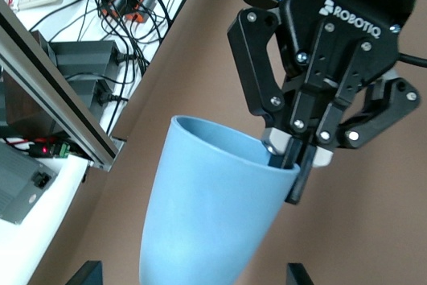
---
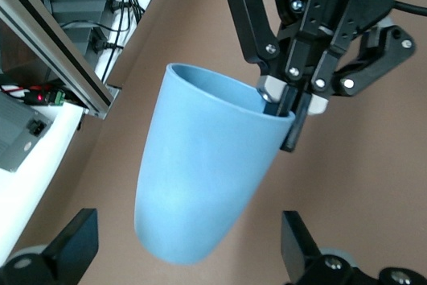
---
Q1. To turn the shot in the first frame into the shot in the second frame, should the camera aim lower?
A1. yes

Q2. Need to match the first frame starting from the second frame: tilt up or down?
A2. up

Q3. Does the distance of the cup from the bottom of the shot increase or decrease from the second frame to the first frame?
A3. decrease

